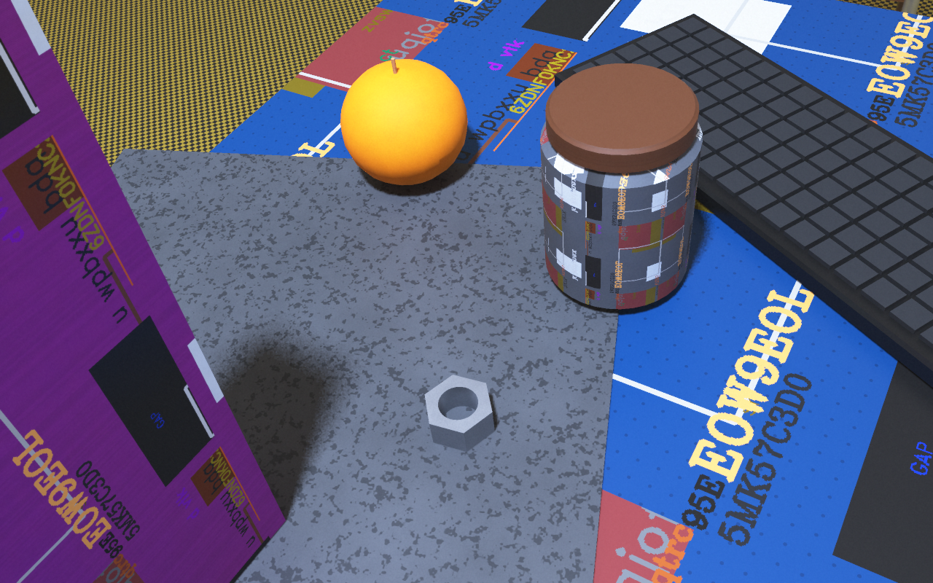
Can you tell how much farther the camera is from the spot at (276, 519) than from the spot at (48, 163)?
6.8in
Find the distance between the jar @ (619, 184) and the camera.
17.1in
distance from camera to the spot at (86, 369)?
11.6in
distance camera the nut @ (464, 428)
17.4in
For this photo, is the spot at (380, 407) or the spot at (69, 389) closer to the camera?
the spot at (69, 389)
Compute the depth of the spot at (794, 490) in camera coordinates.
16.7in
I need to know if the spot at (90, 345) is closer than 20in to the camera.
yes
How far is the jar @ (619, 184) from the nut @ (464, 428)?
5.6in
